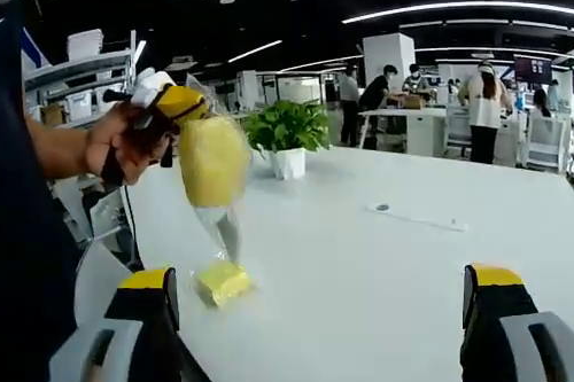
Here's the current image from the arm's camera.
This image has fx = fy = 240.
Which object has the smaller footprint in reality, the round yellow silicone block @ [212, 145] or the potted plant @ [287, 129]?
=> the round yellow silicone block
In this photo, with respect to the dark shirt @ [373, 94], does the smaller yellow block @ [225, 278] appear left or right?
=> left
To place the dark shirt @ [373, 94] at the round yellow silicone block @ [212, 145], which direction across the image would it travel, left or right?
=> left
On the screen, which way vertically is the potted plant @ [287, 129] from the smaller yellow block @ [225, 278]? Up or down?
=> up
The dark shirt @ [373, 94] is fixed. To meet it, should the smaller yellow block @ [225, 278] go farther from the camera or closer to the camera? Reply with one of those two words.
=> farther
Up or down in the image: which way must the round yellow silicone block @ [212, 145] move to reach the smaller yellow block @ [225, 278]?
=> down
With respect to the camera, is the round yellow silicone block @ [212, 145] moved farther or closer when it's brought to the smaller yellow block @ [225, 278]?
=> farther
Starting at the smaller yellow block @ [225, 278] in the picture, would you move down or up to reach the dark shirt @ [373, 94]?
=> up
